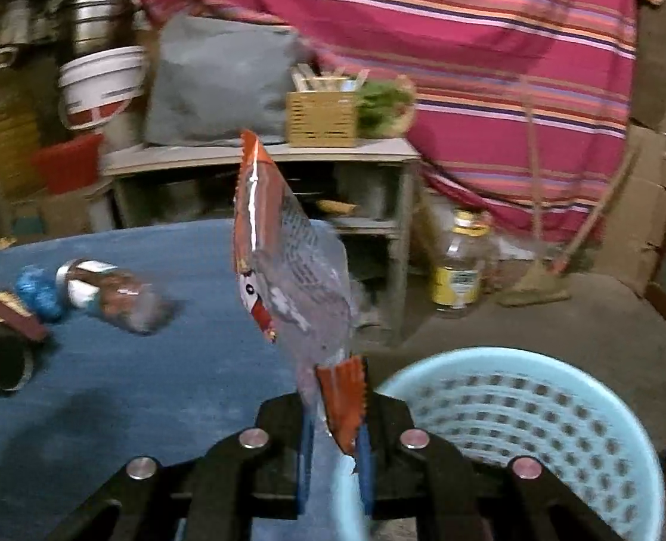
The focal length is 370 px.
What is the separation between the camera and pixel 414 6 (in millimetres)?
904

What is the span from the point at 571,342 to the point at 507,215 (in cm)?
52.2

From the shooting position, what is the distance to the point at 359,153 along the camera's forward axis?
767 mm

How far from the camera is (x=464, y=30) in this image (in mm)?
940

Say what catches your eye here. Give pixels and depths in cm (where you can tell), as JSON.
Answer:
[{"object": "light blue perforated basket", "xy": [508, 412], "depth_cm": 30.9}, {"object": "empty snack wrapper", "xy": [291, 263]}]

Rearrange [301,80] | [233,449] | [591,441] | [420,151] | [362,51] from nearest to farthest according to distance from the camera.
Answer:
[233,449] → [591,441] → [301,80] → [362,51] → [420,151]

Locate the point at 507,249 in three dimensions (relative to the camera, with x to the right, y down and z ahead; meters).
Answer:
(0.677, -0.083, 1.309)

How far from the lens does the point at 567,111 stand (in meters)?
1.056

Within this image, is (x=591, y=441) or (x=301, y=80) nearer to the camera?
(x=591, y=441)

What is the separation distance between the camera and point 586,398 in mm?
253

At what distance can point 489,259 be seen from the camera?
1.184m

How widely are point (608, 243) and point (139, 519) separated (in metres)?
1.747

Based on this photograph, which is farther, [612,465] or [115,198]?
[115,198]

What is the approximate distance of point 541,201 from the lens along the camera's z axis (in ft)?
3.960

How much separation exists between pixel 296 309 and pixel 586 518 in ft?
0.257

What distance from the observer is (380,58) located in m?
1.007

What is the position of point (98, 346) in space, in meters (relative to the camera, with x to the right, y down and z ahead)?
(-0.233, 0.075, 0.306)

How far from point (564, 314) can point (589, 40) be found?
3.383 feet
